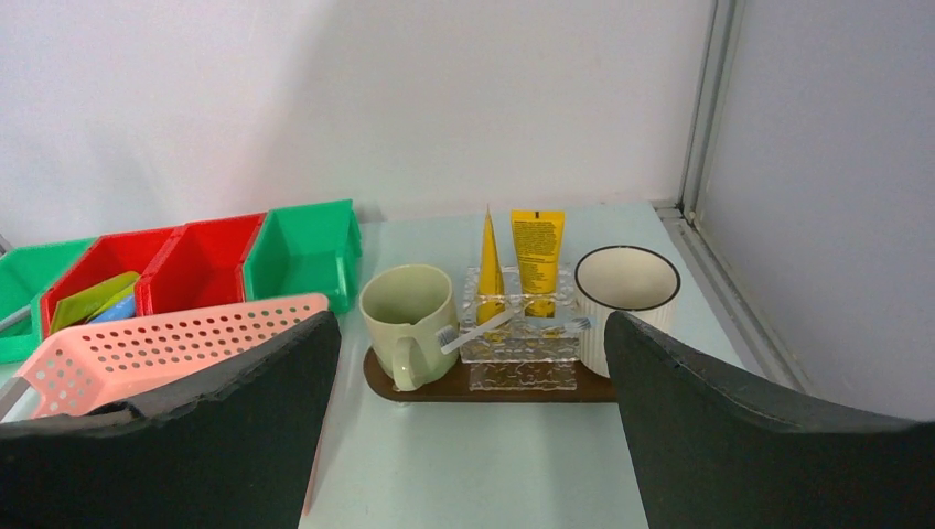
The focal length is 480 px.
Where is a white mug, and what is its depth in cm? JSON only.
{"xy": [627, 280], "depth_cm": 45.4}
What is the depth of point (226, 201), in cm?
79.0
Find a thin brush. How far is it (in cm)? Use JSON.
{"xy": [465, 336], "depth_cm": 36.2}
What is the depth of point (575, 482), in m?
0.390
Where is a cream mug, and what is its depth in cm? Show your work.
Pixel: (407, 297)
Edges: (397, 266), (432, 380)
Apparent size = √((432 - 397)² + (380 - 266)²) = 119 px
Real size ≈ 11.6 cm
Distance = focal length × real size / apparent size = 480 × 11.6 / 119 = 46.8 cm
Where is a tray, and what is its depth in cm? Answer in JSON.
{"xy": [445, 390], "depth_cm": 45.5}
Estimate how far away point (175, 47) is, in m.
0.649
